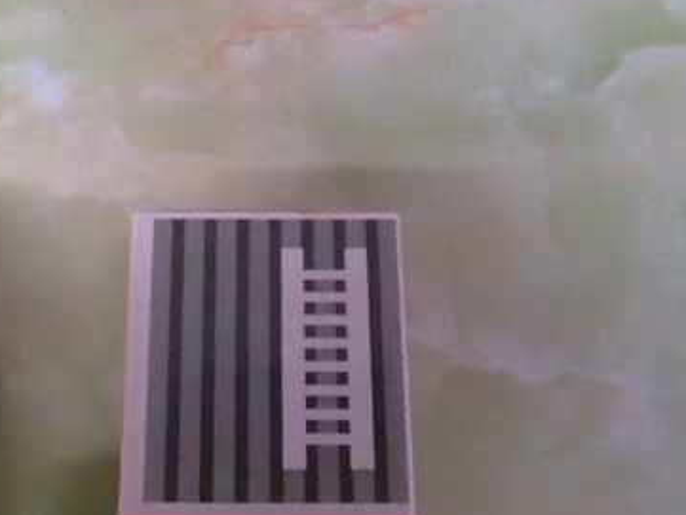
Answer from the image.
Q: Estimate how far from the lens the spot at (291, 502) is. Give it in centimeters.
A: ~6.3cm
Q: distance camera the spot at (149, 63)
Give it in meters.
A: ~0.114m
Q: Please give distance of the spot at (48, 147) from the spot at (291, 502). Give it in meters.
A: ~0.071m
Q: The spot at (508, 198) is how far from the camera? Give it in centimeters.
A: ~11.4cm
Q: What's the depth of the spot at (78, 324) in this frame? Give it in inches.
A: ~4.0in
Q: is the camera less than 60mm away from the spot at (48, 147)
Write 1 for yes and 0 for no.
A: 0
